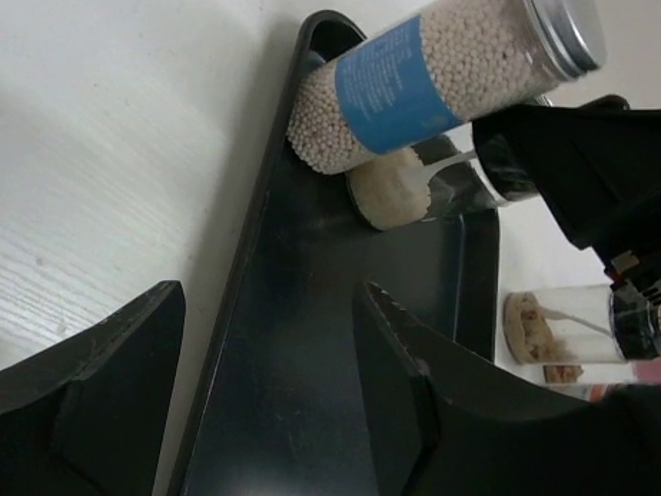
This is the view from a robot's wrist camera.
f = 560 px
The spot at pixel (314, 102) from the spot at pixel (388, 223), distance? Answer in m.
Estimated: 0.094m.
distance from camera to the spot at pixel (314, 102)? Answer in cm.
I'd estimate 28.9cm.
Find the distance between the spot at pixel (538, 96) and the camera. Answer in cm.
Roughly 25.8cm from the viewpoint.
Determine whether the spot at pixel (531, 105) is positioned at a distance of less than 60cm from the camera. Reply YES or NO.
YES
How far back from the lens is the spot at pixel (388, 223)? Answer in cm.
It's 34.5cm away.
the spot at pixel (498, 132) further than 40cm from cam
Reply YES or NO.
NO
